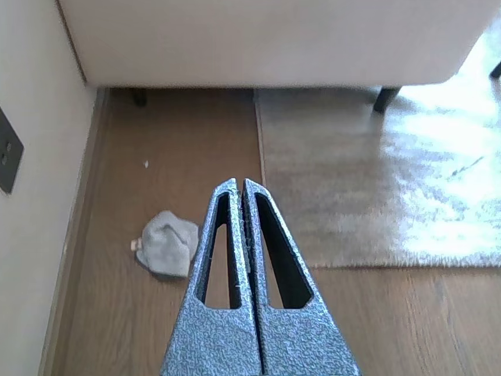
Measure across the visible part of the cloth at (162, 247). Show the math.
Physical span ≈ 12.5 cm
Endpoints: (154, 273), (174, 214)
Span in pixels = √((174 - 154)² + (273 - 214)²) = 62 px
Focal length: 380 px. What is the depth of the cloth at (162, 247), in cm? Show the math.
Depth = focal length × physical span / span in pixels = 380 × 12.5 / 62 = 76.6 cm
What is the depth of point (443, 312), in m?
0.744
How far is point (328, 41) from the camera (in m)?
0.755
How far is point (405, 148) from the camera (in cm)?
94.2
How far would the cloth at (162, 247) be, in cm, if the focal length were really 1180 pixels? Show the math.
Depth = focal length × physical span / span in pixels = 1180 × 12.5 / 62 = 237.9 cm
